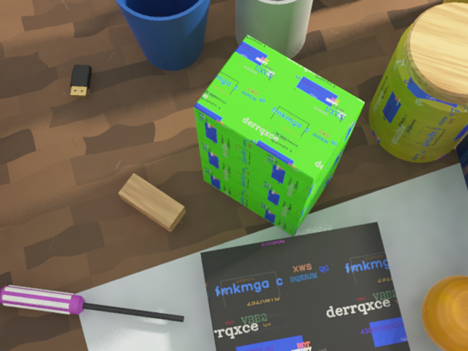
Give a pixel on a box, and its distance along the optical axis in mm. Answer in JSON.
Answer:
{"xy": [273, 133], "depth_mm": 428}

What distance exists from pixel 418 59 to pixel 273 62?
0.361ft

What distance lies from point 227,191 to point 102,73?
17.1 cm

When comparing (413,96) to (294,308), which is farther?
(294,308)

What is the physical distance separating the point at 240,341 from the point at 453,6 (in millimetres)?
302

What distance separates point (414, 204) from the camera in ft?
1.885

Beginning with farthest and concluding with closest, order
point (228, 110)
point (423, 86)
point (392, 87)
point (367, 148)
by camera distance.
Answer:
point (367, 148)
point (392, 87)
point (423, 86)
point (228, 110)

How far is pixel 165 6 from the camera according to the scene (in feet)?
2.027

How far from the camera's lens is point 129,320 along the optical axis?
1.780 feet

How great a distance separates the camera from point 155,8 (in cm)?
61.5

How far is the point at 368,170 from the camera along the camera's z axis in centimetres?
58.6

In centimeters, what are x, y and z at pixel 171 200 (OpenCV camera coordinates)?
(-5.4, 2.2, 55.9)

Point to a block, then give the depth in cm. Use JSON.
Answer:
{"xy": [152, 202], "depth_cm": 55.8}

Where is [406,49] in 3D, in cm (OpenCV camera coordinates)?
(12.6, -9.3, 47.9)

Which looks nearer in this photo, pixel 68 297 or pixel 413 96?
pixel 413 96

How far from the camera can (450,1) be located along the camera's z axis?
0.581 metres

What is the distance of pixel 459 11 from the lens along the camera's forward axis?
1.590 ft

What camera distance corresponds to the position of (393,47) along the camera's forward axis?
0.626m

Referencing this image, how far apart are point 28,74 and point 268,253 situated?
28.5 cm
